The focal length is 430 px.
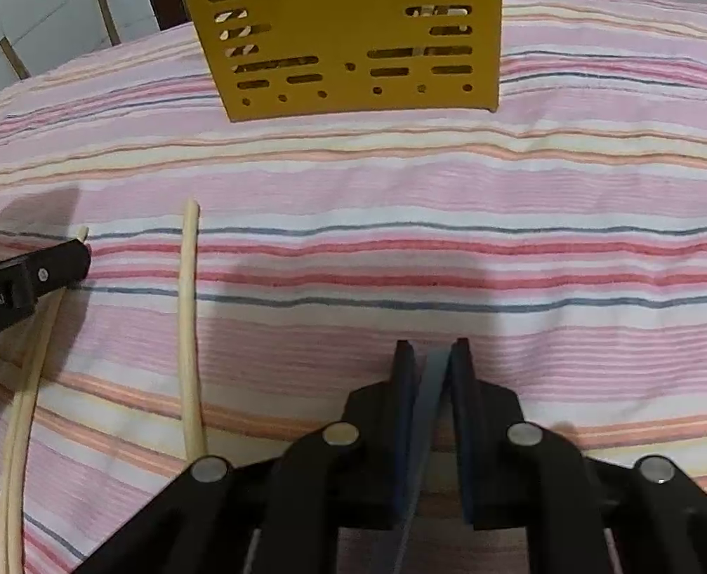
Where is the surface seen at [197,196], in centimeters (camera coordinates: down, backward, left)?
(-4.0, -19.0, 7.4)

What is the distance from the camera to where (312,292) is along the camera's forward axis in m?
0.147

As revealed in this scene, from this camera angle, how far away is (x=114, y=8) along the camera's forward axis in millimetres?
1333

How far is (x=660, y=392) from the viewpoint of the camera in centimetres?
10.1

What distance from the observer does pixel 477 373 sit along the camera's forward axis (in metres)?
0.120

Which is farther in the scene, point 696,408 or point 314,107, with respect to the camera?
point 314,107

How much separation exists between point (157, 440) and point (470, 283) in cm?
11.7

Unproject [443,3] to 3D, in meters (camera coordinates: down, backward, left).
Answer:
(-0.122, -0.156, -0.035)

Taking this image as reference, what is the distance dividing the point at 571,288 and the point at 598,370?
0.097 ft

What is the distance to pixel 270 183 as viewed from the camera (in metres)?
0.183

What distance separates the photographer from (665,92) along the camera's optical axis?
0.173 meters

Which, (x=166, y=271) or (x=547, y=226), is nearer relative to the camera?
(x=547, y=226)

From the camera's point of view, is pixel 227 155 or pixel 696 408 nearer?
pixel 696 408

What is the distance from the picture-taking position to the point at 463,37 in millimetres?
168

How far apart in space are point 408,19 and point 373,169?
0.234ft

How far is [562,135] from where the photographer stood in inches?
6.63

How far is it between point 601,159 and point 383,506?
0.526 feet

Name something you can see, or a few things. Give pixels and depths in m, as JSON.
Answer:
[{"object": "thin blue-grey blade", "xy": [420, 452], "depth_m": 0.112}]
